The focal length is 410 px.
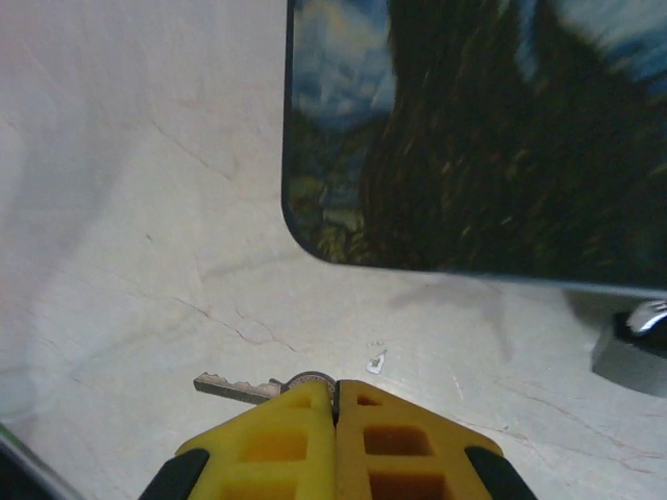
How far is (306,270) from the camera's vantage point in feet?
0.57

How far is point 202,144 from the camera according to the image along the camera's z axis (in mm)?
197

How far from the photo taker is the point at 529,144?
6.7 centimetres

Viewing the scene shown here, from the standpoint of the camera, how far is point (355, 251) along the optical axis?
8.3 centimetres

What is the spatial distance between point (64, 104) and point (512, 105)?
0.27m

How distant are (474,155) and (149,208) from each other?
0.19 meters

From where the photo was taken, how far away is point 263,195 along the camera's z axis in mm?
182

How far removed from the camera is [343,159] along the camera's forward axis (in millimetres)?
83

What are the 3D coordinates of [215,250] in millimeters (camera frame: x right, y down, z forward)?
(-54, 0, 197)

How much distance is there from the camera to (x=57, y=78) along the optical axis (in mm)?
246

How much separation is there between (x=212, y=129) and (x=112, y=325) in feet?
0.42

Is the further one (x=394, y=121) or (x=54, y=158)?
(x=54, y=158)

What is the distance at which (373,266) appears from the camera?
8.1 centimetres

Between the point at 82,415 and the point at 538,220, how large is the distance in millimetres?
285

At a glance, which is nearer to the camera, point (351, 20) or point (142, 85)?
point (351, 20)

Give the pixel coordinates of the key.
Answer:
(238, 388)

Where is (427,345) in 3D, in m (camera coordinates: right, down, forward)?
(0.037, 0.035, 0.153)

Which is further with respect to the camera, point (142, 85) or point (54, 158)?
point (54, 158)
